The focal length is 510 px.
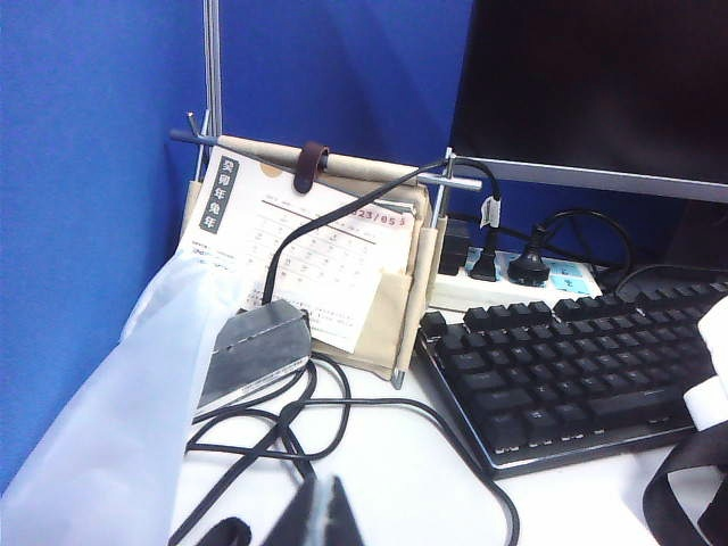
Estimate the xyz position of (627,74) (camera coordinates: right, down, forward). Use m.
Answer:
(0.199, -0.157, 0.406)

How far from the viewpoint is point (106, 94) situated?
12.49 inches

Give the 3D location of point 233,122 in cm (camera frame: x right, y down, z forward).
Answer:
(-15.1, -16.4, 55.9)

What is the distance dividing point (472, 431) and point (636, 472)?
0.360ft

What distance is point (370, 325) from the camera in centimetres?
39.6

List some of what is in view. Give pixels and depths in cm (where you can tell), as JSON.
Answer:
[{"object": "clear plastic bag", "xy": [113, 421]}, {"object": "desk calendar", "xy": [317, 261], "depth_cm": 39.6}, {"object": "black keyboard", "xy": [569, 358], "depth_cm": 38.0}, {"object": "power strip", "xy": [489, 295], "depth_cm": 47.9}]

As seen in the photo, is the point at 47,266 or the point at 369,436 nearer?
the point at 47,266

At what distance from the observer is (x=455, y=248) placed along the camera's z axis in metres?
0.49

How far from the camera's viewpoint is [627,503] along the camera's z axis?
1.026ft

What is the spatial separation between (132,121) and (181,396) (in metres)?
0.20

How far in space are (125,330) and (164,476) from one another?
14.1cm

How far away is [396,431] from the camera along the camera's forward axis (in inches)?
13.75

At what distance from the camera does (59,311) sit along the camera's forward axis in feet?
0.95

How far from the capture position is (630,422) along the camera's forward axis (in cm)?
34.3

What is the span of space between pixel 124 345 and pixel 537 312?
0.30 m

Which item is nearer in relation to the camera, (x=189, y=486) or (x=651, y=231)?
(x=189, y=486)

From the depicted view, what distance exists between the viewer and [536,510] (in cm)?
30.3

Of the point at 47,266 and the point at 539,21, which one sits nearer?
the point at 47,266
